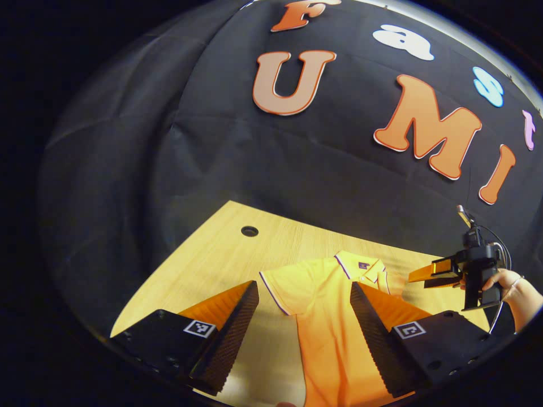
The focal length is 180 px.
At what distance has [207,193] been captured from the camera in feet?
2.466

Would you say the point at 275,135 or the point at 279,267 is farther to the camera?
the point at 275,135

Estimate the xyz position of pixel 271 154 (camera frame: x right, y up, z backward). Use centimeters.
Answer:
(-0.6, 19.8, -62.1)

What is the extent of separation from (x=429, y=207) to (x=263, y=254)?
0.625m

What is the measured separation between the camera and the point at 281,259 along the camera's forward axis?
0.486 metres

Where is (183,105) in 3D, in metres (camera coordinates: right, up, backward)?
(-0.381, 0.440, -0.572)

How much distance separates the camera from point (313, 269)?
461 mm

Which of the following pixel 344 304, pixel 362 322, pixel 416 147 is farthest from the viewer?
pixel 416 147

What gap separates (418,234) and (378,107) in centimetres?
59.2

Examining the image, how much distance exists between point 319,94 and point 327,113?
0.082 m

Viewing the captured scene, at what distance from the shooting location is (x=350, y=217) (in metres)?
0.633

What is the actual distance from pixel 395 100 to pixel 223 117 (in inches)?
23.72

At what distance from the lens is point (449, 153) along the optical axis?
1.184 feet

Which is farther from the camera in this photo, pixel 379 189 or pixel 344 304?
pixel 379 189

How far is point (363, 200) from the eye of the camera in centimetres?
58.5

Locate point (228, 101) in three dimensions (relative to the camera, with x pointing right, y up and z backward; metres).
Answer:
(-0.181, 0.430, -0.570)

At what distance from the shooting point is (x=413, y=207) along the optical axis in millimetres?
514

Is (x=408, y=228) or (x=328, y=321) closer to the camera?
(x=328, y=321)

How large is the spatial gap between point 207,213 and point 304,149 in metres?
0.525

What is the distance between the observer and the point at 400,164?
47.4 centimetres

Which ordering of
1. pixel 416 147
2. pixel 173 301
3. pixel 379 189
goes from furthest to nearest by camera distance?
pixel 379 189 > pixel 416 147 > pixel 173 301

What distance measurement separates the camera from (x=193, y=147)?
66.1 centimetres

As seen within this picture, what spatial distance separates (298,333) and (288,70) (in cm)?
83.0
